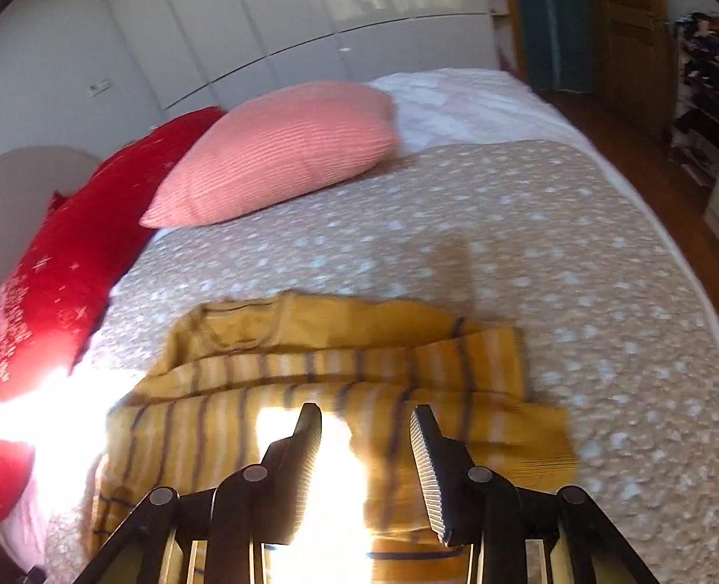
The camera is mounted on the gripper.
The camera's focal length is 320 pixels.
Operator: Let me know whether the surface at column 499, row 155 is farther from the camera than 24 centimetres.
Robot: yes
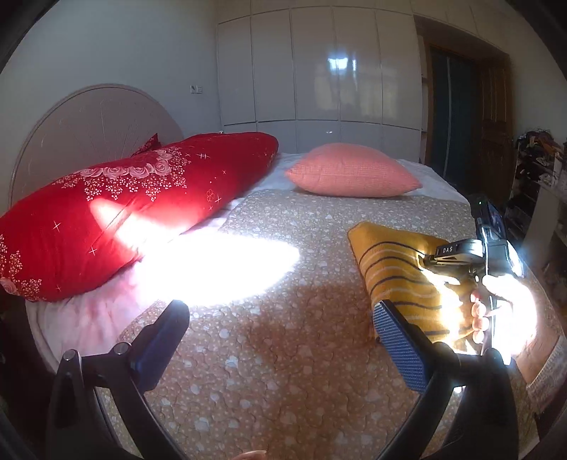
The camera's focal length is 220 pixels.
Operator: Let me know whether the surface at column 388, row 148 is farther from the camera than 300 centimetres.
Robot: no
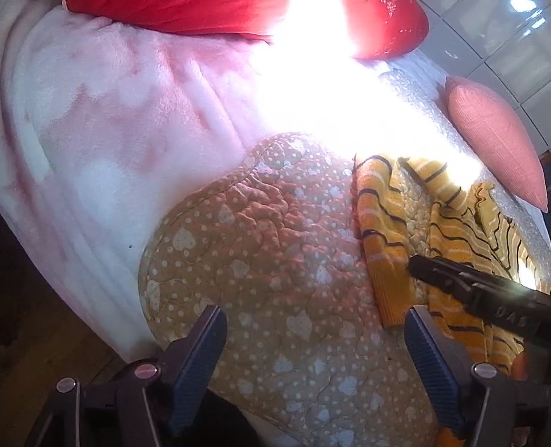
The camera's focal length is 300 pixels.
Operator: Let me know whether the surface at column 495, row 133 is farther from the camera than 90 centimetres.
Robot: no
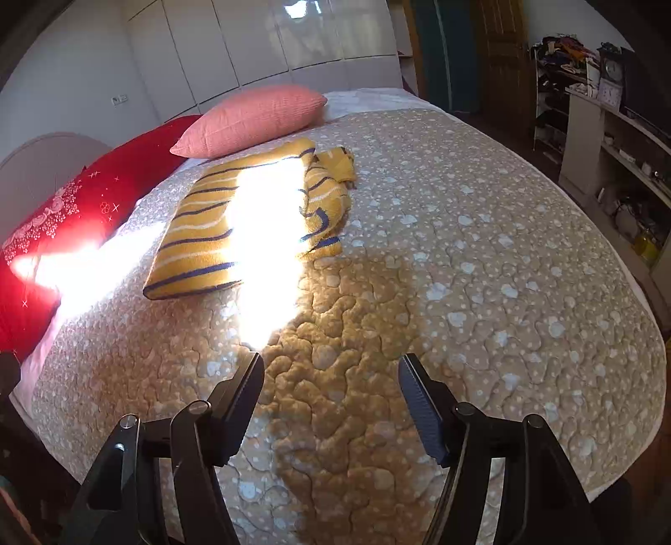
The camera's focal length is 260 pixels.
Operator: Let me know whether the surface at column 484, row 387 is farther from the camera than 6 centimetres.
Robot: yes
